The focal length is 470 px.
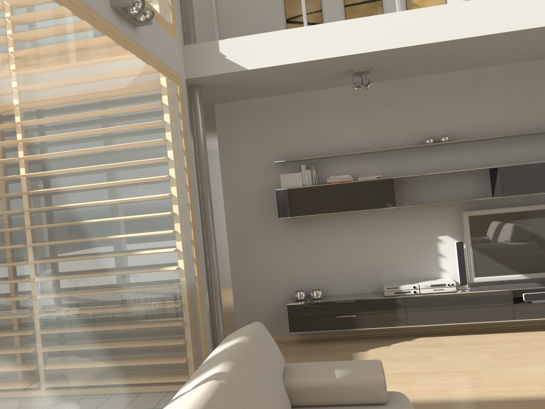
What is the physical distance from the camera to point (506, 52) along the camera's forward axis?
14.5ft

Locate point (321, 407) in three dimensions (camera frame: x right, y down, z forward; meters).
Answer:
(0.25, 1.04, 2.43)

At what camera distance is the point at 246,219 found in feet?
17.3

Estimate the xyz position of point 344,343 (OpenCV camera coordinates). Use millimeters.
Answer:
(746, 1441, 4886)

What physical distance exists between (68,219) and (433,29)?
126 inches

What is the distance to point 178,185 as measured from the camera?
381cm

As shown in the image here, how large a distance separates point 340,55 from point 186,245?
2.06 m

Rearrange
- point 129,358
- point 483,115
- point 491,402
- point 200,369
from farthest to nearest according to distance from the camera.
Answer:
point 483,115 → point 491,402 → point 129,358 → point 200,369

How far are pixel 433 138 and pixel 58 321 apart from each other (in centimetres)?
398

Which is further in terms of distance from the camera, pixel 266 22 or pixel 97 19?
pixel 266 22

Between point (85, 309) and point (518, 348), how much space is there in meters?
3.74

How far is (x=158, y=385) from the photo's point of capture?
3.07m

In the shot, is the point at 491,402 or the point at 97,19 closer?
the point at 97,19

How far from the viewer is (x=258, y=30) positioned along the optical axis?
5249 mm

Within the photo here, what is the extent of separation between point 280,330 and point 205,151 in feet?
7.13

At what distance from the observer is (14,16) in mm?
2021

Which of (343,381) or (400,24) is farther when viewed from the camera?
(400,24)

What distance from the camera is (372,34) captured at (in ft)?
13.1

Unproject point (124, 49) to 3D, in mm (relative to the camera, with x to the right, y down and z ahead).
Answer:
(-960, -1008, 3068)

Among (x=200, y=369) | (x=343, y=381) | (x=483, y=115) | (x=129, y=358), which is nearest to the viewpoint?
(x=200, y=369)

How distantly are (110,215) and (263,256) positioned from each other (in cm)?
277

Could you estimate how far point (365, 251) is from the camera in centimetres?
508

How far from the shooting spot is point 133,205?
297 cm
